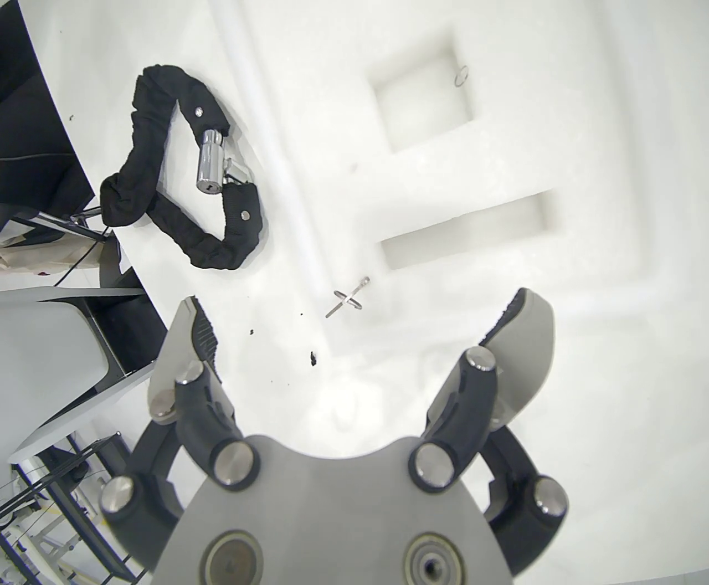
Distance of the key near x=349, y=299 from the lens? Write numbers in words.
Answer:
Two hundred thirty-two millimetres
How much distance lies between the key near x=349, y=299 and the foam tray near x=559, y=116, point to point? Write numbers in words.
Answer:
One hundred eighty-two millimetres
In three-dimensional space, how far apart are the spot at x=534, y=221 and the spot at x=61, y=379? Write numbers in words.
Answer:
Five hundred sixty-two millimetres
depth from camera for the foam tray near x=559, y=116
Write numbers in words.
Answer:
One hundred twenty-six millimetres
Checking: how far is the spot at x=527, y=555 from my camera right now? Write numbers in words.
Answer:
Fifty-four millimetres
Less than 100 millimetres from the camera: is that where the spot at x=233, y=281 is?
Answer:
No
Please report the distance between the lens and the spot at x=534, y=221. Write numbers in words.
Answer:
One hundred forty-two millimetres
